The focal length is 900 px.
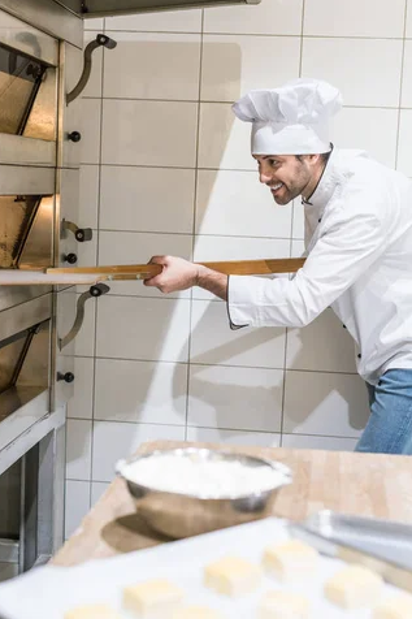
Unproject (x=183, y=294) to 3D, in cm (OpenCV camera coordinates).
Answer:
(-7, -5, 293)

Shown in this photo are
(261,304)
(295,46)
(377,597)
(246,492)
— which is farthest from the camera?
(295,46)

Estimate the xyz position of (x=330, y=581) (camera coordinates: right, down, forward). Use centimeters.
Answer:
(13, 28, 92)

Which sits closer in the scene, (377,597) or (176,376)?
(377,597)

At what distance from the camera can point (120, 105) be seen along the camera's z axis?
2.87m

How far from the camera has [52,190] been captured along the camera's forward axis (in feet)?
8.16

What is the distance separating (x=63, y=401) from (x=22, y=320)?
0.51 metres

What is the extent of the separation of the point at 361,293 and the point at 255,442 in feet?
2.55

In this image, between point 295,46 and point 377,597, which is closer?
point 377,597

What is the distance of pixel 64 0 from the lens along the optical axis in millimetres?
2414

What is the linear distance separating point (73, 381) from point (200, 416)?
17.2 inches

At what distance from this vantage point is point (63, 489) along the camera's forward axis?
2.82 metres

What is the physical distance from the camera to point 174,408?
299 cm

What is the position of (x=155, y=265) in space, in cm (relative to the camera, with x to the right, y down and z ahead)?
(-13, -11, 225)

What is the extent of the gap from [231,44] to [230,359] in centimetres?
100

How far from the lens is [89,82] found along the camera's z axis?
2867 mm

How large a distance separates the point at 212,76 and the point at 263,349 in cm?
88

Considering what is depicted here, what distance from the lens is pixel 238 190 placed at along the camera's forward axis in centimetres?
286

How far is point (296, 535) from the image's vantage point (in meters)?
1.07

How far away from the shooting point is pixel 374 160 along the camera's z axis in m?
2.53

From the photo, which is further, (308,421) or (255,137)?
(308,421)

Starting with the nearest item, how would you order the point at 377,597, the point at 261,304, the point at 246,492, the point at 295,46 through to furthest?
the point at 377,597, the point at 246,492, the point at 261,304, the point at 295,46

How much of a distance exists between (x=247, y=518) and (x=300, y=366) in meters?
1.84
